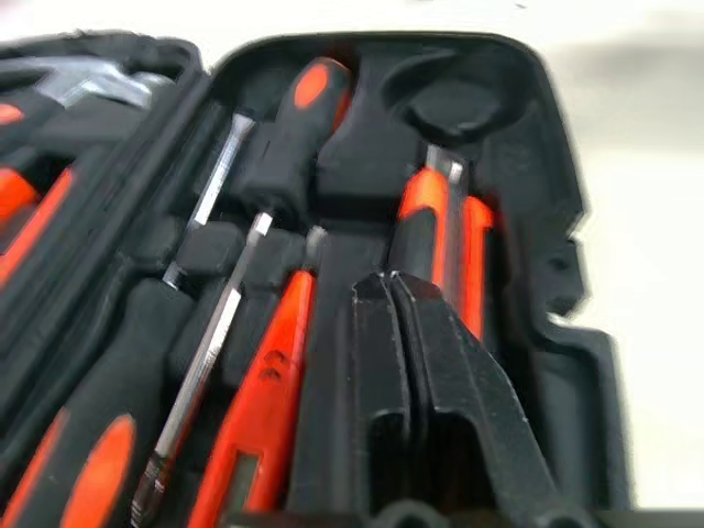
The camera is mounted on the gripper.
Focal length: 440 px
Of the spot at pixel (406, 59) and the knife at (440, 230), which sits deeper in the scene? Format: JSON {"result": "spot at pixel (406, 59)"}
Looking at this photo, what's the depth of the spot at pixel (425, 156)? Measure in millimeters. Format: JSON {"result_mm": 152}
what depth is the spot at pixel (172, 333) at
Measure in millimeters. Format: JSON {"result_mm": 117}
How far away from the viewer does the spot at pixel (473, 352) sit? Measure in millimeters. Format: JSON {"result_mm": 70}
How far from the knife at (440, 230) is the spot at pixel (358, 326)? Measure in millimeters. Format: JSON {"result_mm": 59}
